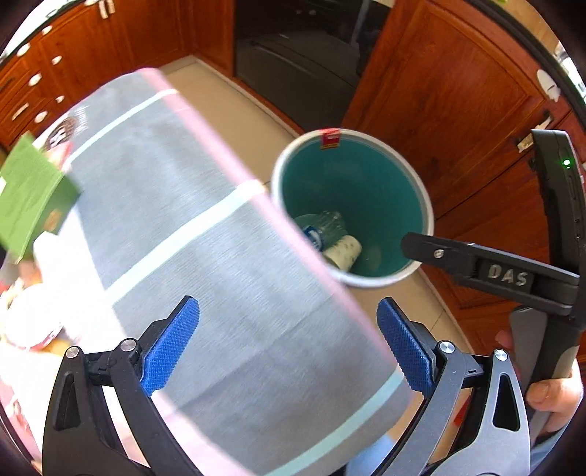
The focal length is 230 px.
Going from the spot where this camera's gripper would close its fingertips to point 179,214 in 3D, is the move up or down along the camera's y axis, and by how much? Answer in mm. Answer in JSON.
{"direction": "up", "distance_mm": 59}

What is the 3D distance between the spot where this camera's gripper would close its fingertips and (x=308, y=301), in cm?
6.5

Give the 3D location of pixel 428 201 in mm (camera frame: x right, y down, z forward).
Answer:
(219, -57, 297)

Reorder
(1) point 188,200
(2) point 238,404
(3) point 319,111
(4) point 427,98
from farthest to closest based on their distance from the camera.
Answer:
(3) point 319,111, (4) point 427,98, (1) point 188,200, (2) point 238,404

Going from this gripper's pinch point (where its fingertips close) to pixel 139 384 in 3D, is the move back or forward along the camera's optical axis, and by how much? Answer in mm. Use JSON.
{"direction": "back", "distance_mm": 84}

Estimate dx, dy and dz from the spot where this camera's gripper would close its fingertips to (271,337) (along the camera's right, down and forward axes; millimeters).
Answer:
(-12, 48, 46)

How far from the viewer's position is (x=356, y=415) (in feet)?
0.516

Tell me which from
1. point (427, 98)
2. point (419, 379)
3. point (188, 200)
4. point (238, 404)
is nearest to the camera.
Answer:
point (419, 379)

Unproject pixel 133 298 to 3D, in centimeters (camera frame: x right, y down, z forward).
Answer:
(-14.4, 5.6, 17.2)

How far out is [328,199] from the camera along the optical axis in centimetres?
51.7

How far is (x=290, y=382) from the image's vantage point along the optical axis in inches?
6.50

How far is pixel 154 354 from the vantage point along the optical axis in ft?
0.208

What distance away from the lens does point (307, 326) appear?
18.2 cm

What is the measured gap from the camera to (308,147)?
33.8 cm

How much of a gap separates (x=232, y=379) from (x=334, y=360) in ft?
0.295

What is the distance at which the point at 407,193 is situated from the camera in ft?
1.094

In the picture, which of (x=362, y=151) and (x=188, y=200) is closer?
(x=188, y=200)

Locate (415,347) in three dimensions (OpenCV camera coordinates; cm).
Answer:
(4.9, 4.2, 6.9)

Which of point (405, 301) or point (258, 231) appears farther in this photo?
point (405, 301)

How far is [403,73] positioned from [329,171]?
0.945ft

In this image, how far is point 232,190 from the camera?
215mm

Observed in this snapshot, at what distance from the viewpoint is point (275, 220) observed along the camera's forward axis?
0.210m

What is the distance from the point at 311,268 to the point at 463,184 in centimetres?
44.8

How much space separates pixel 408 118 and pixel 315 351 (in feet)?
1.660

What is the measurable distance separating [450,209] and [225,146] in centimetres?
53.3

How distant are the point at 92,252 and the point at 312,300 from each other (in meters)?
0.238

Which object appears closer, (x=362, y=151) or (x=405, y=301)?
(x=362, y=151)
